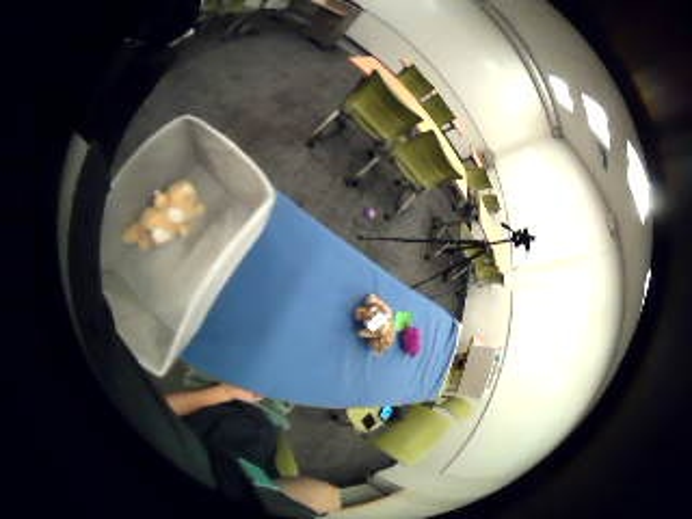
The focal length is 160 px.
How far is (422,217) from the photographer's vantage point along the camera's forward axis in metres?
2.136

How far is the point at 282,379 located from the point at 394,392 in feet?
1.491

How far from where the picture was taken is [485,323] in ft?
6.552

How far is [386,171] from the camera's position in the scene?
1.849 metres

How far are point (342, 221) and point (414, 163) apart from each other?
75.8cm

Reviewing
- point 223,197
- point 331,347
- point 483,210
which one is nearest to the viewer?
point 223,197

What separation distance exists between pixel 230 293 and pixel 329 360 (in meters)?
0.302

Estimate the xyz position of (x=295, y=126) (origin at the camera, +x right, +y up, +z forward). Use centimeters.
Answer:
(-53.0, 116.7, 125.7)

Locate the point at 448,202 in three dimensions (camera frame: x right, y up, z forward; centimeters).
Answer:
(186.5, 91.0, 276.6)

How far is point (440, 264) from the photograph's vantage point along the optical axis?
2229 mm

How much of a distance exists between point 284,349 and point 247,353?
0.087 meters

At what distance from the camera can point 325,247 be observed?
0.436 metres

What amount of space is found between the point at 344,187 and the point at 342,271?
1215mm

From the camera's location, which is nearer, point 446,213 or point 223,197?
point 223,197

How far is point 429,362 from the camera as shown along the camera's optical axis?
0.625 metres

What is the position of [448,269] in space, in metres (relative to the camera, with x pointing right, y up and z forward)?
(0.715, -0.144, 1.083)

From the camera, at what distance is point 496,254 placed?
1.405m

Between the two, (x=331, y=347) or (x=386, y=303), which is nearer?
(x=331, y=347)

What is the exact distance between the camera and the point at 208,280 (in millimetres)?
142

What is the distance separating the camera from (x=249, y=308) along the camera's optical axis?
1.009ft

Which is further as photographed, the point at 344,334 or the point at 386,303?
the point at 386,303

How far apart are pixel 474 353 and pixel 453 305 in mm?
1627

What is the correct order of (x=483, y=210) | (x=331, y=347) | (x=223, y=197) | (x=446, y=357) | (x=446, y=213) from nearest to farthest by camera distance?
1. (x=223, y=197)
2. (x=331, y=347)
3. (x=446, y=357)
4. (x=483, y=210)
5. (x=446, y=213)
